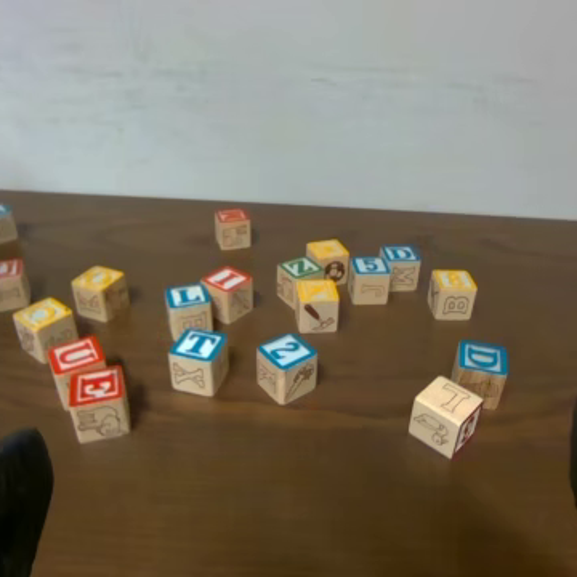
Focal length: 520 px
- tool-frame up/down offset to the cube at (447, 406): 117 mm down
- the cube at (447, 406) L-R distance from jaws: 81 mm to the right
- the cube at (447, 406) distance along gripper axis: 174 mm
